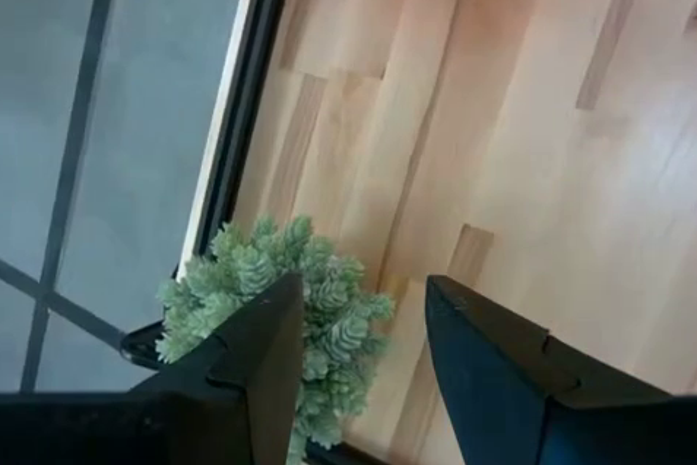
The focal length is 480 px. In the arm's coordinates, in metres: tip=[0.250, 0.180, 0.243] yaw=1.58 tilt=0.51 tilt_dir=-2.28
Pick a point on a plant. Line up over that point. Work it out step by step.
Plant: pixel (225, 278)
Spot straight below the gripper: (473, 230)
Offset right in the picture ≈ -0.133 m
Offset up in the picture ≈ -0.025 m
Picture right, in the arm's axes = (cos(yaw), sin(yaw)) = (cos(1.58), sin(1.58)) = (-0.009, 1.000)
Picture up, in the arm's axes = (-sin(yaw), cos(yaw)) = (-1.000, -0.009)
Move = offset right * picture right + offset up * picture up = -0.133 * (-0.009, 1.000) + (-0.025) * (-1.000, -0.009) = (0.026, -0.133) m
New position = tip + move = (0.250, 0.180) + (0.026, -0.133) = (0.276, 0.047) m
Length of the move = sqrt(0.026^2 + (-0.133)^2) = 0.136 m
Lined up already (within 0.02 m)? 0.136 >= 0.02, so no
